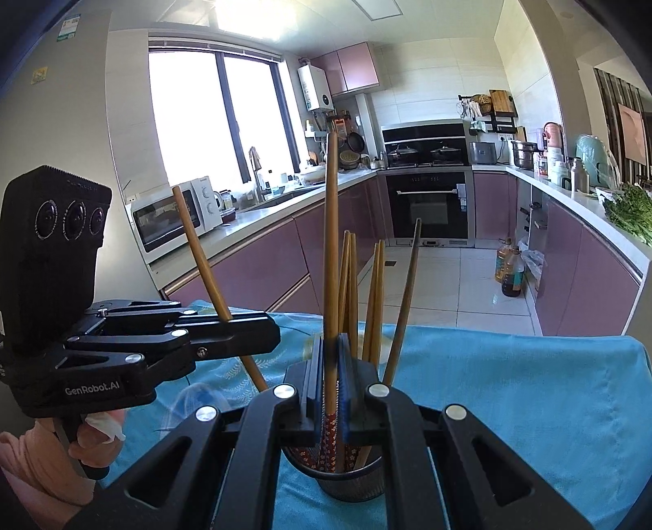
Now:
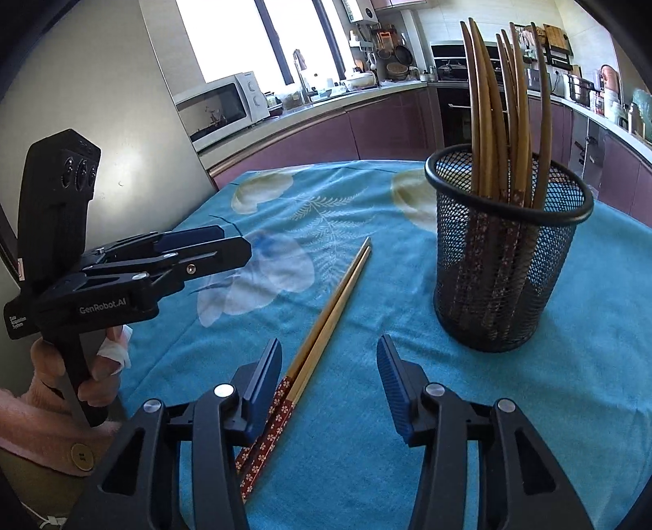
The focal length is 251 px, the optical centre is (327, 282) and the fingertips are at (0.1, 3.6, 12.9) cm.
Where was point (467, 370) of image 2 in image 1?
[331, 514]
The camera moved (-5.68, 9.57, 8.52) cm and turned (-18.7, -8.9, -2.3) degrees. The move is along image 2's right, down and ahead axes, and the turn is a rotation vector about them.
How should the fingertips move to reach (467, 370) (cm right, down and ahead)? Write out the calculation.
In image 1: (331, 514)
Lens distortion: too large to triangulate
Estimated depth: about 12.3 cm
Right of the camera: about 8.1 cm
Down from the camera: about 5.1 cm
Offset = (right, down, depth) - fingertips = (8.1, 5.1, 12.3) - (0.1, 3.6, 12.9) = (8.0, 1.5, -0.6) cm
Between the fingers? no
